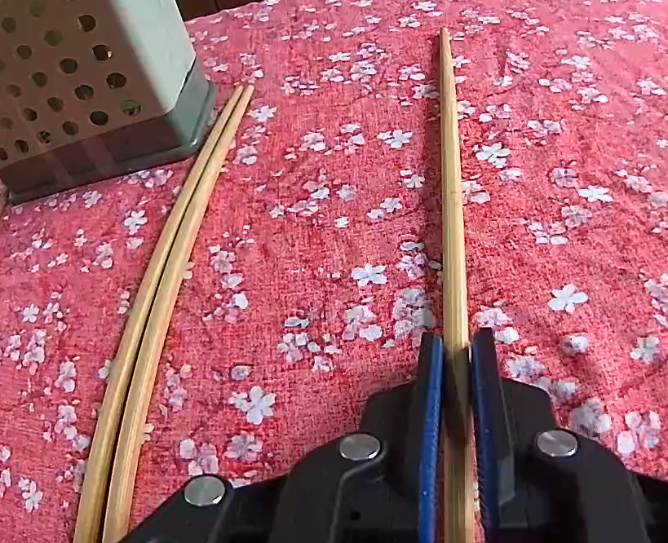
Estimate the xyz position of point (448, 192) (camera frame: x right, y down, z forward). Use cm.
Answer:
(3.7, -2.6, 15.9)

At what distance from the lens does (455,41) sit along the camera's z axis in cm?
22.1

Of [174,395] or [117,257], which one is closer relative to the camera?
[174,395]

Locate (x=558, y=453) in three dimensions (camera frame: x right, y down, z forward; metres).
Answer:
(0.033, 0.029, 0.068)

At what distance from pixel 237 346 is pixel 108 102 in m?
0.121

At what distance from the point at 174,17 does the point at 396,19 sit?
11.8 centimetres

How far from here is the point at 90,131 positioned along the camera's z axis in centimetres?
20.4

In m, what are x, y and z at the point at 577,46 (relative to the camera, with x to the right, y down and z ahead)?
(0.111, -0.107, 0.200)

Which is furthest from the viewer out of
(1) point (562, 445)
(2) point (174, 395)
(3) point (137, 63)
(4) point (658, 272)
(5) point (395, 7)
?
(5) point (395, 7)

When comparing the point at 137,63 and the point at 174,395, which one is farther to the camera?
the point at 137,63

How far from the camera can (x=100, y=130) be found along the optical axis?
0.203 metres

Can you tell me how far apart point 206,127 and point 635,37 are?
0.702ft

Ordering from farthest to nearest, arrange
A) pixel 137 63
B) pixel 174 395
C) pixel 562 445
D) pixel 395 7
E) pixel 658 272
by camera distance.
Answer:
1. pixel 395 7
2. pixel 137 63
3. pixel 174 395
4. pixel 658 272
5. pixel 562 445

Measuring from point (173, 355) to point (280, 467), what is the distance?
0.052 metres

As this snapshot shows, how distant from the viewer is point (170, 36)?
197 millimetres

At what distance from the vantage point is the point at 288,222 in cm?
17.5

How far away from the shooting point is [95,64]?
17.6cm

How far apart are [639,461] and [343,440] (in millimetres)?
74

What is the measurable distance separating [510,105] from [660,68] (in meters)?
0.079

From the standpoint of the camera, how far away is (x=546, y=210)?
15.0cm

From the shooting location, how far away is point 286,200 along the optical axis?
182mm

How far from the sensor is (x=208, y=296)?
0.165 m

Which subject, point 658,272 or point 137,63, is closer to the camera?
point 658,272
